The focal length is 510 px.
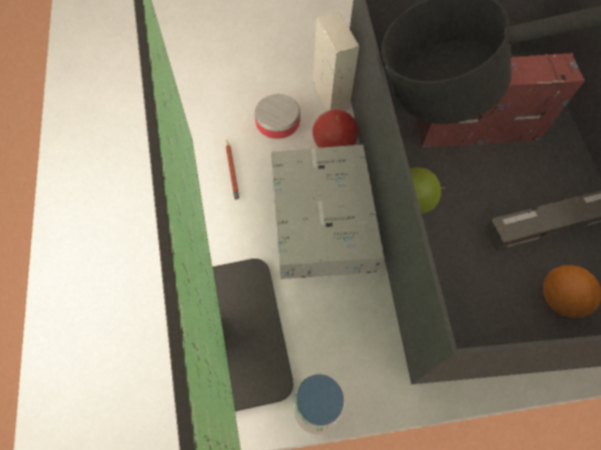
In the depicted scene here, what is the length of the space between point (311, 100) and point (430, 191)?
30.9 cm

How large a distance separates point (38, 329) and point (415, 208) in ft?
1.96

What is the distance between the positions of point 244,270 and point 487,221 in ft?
1.35

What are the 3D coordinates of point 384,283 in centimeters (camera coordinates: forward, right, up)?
(83.5, 13.1, -9.1)

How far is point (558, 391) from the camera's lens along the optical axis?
775 millimetres

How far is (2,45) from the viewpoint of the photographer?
1.89 metres

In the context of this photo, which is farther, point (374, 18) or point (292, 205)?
point (374, 18)

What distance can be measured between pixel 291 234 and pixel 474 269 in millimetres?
298

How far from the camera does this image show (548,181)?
91.4 cm

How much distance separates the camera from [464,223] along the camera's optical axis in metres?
0.88

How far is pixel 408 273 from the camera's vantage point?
2.340ft

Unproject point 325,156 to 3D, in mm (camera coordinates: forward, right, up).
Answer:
(855, 41, 114)

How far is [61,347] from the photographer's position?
30.72 inches

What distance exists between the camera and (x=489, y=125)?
89.2 cm

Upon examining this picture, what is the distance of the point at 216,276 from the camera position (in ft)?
2.70

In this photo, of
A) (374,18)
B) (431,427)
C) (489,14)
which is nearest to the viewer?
(489,14)

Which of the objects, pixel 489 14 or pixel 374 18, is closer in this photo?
pixel 489 14
